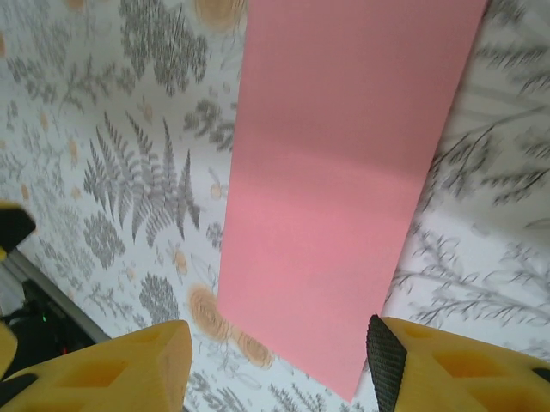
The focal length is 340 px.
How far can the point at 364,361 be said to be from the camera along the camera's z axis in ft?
0.525

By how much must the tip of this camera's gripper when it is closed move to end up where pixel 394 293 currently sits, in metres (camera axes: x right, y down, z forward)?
(0.048, 0.002, 0.049)

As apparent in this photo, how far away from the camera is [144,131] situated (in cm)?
22.2

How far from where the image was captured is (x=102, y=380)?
0.070 m

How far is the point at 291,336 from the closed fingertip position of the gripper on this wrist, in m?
0.100

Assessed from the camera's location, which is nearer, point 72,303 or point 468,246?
point 468,246

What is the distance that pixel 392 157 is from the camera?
0.423 feet

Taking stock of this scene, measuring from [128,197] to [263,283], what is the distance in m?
0.136

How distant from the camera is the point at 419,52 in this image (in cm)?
11.4

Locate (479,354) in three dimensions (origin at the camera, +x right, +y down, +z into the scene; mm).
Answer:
(42, 31, 69)

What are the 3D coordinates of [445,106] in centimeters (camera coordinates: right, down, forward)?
(5.7, -3.4, 11.4)

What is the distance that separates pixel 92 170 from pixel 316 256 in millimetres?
220

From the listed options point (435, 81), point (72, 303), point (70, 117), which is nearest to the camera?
point (435, 81)

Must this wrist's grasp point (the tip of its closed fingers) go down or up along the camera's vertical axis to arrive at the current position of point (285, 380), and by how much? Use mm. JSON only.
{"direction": "down", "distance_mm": 68}

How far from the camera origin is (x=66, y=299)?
40.9cm

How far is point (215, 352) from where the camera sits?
0.775ft

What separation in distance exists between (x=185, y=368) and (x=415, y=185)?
9.9 centimetres

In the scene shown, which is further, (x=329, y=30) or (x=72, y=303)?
(x=72, y=303)

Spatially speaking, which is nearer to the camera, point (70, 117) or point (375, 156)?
point (375, 156)

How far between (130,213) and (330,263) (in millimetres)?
174

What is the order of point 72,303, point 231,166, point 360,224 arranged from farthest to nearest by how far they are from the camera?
1. point 72,303
2. point 231,166
3. point 360,224

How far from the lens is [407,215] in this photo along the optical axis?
13.1 cm

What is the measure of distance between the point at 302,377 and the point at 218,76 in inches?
6.70

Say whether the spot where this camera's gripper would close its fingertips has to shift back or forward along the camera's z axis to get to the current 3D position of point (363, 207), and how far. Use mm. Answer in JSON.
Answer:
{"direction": "forward", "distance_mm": 48}

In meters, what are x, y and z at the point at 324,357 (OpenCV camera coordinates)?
(0.025, 0.079, 0.175)

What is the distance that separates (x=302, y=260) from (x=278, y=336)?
0.054m

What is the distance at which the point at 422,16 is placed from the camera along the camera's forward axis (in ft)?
0.366
